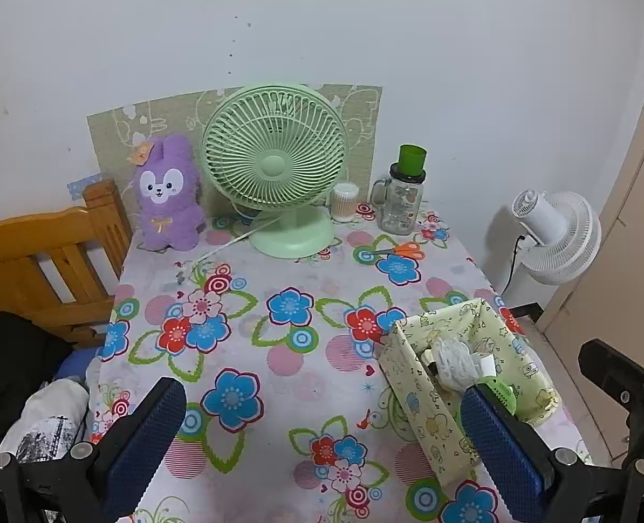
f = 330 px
(1) Figure out whether the cotton swab jar at <345, 204> or the surface at <305, 106> is nearer the camera. Use a full sentence.
Solution: Between the surface at <305, 106> and the cotton swab jar at <345, 204>, the one that comes first in depth is the surface at <305, 106>.
(2) Tell which is farther away: the white floor fan at <558, 239> or the purple plush rabbit at <168, 195>. Use a full sentence.
Solution: Given the white floor fan at <558, 239> and the purple plush rabbit at <168, 195>, the farther one from the lens is the white floor fan.
(3) I need to know if the green lid at <412, 161> is closer than 11 inches to the camera.
Solution: no
(4) For this image, determine the depth of the green desk fan at <276, 163>. Answer in inches. Use a full sentence.
Solution: The green desk fan at <276, 163> appears at a camera distance of 17.7 inches.
(5) What's the distance from my viewpoint to the surface at <315, 444> in inches? Use a full sentence.
Solution: The surface at <315, 444> lies at roughly 14.5 inches from the camera.
(6) How far does the camera sit from the surface at <169, 124> in inches? Use a full sentence.
Solution: The distance between the lens and the surface at <169, 124> is 22.1 inches.
